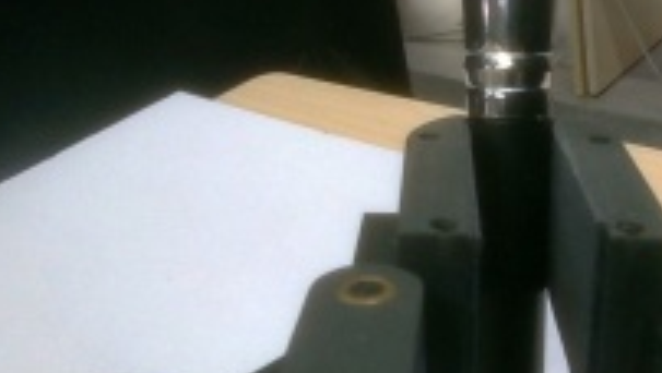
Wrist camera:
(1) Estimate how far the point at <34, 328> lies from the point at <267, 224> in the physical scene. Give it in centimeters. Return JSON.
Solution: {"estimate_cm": 13.5}
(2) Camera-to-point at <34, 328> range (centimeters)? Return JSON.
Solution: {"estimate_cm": 42.0}
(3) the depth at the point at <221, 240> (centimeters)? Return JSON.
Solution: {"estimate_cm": 44.6}
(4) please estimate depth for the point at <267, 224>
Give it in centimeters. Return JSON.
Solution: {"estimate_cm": 44.9}
